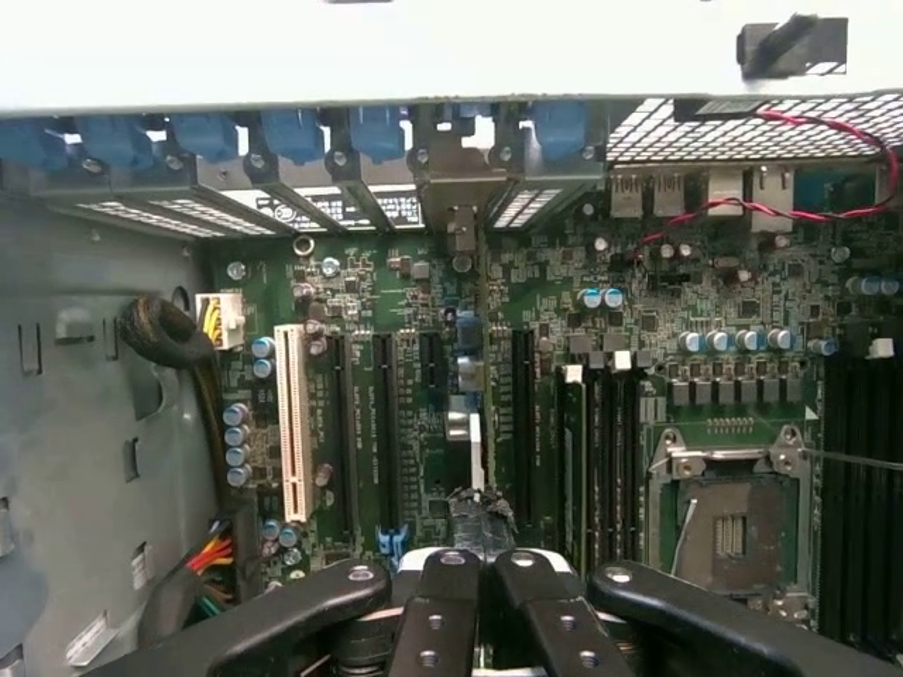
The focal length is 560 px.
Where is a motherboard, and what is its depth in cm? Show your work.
Location: (625, 388)
Edges: (223, 373), (824, 416)
Span in the image = √((824 - 223)² + (416 - 373)²) = 603 px
True span ≈ 27.5 cm
Distance = focal length · true span / span in the image = 560 · 27.5 / 603 = 25.5 cm
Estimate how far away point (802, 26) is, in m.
0.092
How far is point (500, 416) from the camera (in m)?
0.252
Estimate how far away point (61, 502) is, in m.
0.157
